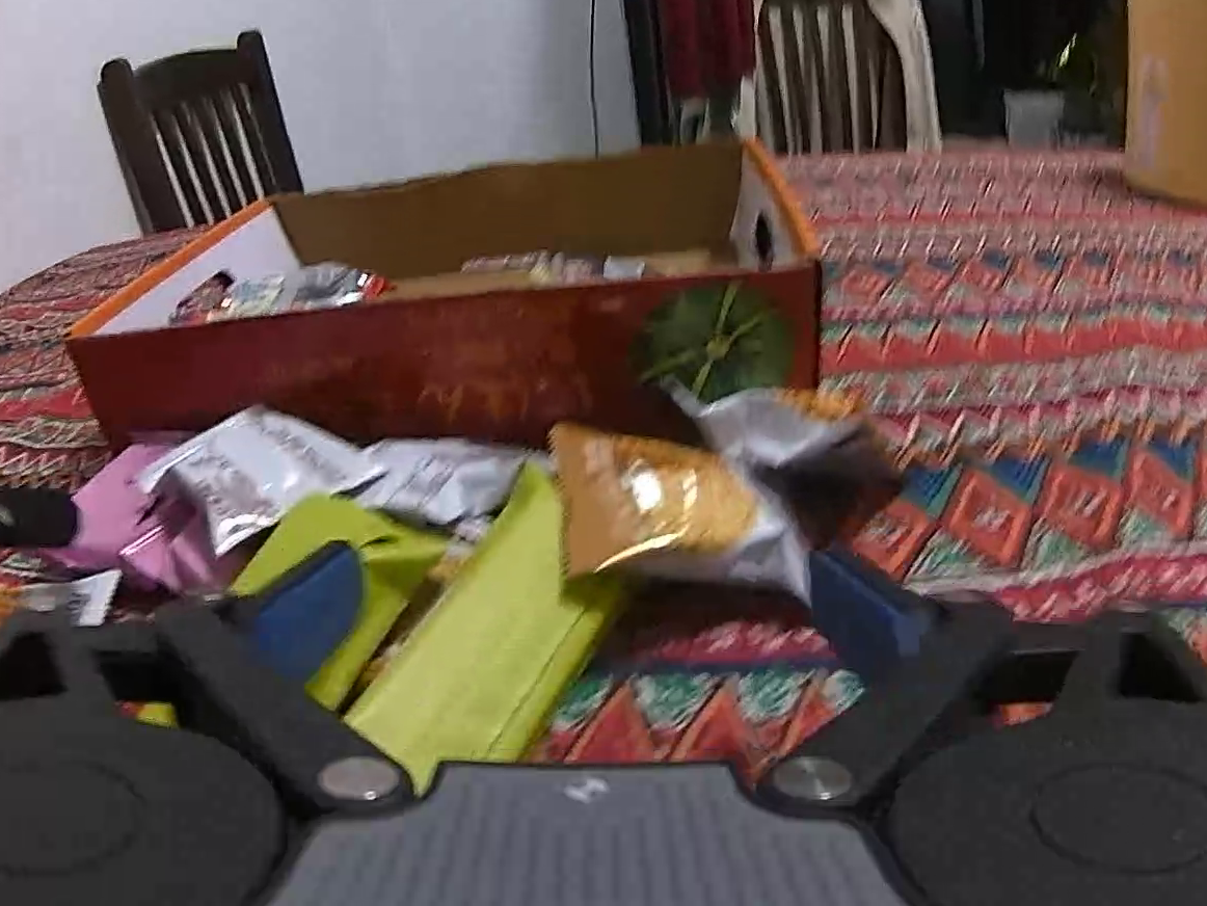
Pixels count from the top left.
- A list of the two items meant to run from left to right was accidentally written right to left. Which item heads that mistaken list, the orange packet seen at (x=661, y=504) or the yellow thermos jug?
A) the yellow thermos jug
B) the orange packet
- A
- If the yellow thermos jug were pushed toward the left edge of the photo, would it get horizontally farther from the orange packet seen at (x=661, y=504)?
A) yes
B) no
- B
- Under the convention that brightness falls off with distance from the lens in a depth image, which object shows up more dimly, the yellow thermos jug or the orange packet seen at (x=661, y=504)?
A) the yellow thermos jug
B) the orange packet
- A
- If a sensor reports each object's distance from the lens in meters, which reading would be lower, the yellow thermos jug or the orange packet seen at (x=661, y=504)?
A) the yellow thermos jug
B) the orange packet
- B
